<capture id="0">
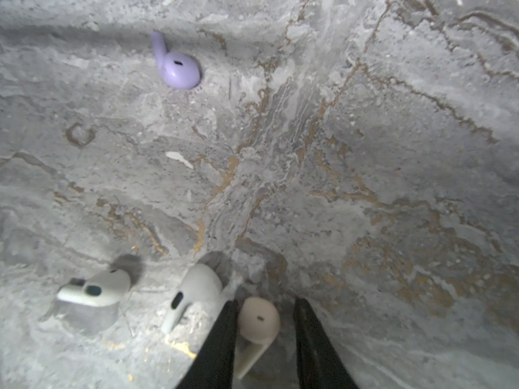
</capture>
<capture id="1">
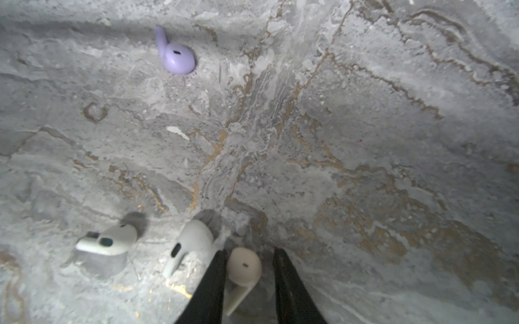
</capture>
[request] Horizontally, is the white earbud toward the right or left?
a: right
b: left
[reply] b: left
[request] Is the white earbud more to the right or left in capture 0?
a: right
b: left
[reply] b: left
